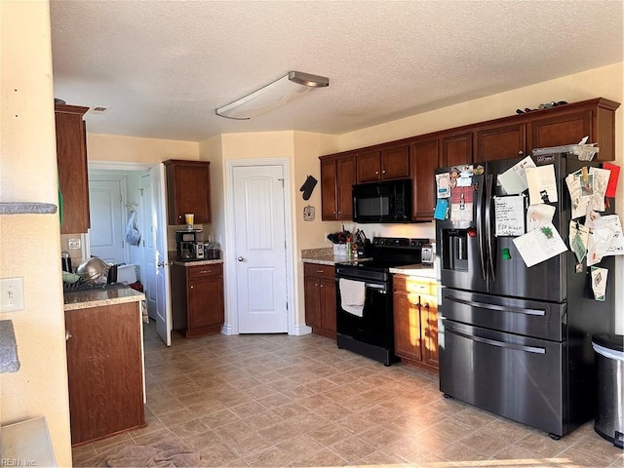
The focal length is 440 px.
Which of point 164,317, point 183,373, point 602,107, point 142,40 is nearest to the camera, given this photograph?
point 142,40

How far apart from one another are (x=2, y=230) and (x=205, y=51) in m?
1.65

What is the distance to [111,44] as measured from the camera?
255cm

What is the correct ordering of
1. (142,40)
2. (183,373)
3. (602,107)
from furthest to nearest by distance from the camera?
(183,373) → (602,107) → (142,40)

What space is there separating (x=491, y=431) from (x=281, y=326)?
9.51ft

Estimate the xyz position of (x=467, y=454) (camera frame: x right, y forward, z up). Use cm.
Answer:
(91, 258, -129)

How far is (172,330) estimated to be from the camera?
219 inches

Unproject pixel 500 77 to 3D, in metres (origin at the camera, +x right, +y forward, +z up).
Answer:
(1.44, 3.37, 1.19)

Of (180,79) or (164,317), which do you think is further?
(164,317)

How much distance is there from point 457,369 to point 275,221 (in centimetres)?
280

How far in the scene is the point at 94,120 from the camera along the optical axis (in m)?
4.41

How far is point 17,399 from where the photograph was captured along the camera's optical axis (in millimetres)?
1583

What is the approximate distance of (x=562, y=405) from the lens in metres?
2.70

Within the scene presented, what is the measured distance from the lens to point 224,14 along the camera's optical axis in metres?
2.22

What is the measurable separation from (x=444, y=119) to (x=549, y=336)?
93.1 inches

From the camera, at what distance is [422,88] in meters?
3.61

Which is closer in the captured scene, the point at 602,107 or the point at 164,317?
the point at 602,107

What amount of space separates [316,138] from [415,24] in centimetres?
307

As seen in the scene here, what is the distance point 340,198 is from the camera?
204 inches

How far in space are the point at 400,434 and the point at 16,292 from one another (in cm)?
233

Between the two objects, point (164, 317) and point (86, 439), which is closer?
point (86, 439)

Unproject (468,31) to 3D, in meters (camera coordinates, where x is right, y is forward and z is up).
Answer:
(0.89, 2.51, 1.15)

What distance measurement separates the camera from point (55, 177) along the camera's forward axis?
1655 millimetres
